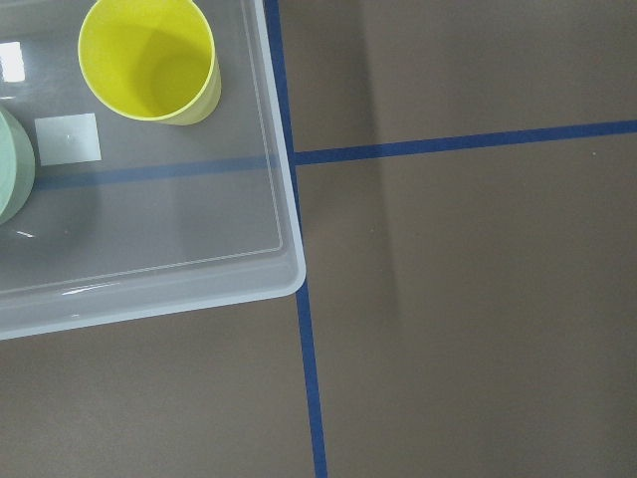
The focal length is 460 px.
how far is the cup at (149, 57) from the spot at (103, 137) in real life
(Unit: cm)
As the crow flies, the spot at (103, 137) to the cup at (149, 57) is 7.0 centimeters.
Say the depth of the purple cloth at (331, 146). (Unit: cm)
No purple cloth in view, so I can't say.
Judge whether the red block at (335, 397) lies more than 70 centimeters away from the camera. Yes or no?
I don't see any red block in this image.
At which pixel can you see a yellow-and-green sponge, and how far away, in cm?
I can't tell, because I don't see any yellow-and-green sponge.
